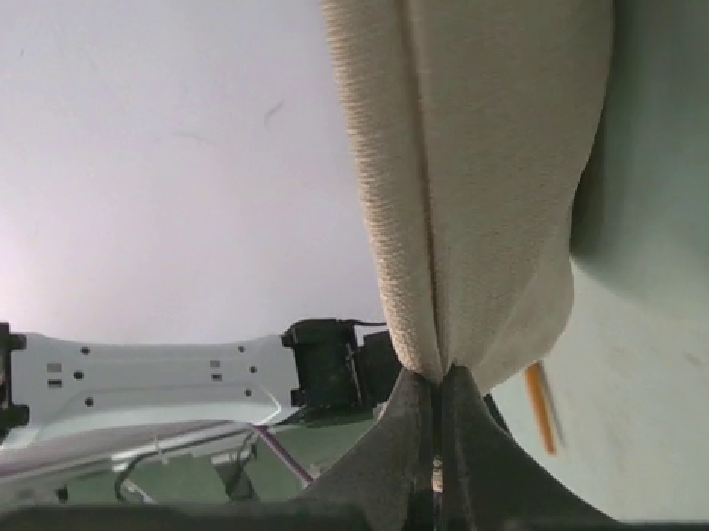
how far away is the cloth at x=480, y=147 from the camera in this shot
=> 4.5 in
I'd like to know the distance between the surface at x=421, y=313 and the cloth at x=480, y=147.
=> 1.3 in
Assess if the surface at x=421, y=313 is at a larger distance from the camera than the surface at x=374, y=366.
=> No
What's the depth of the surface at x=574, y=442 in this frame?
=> 9.9 in
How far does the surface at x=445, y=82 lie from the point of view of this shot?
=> 4.2 in
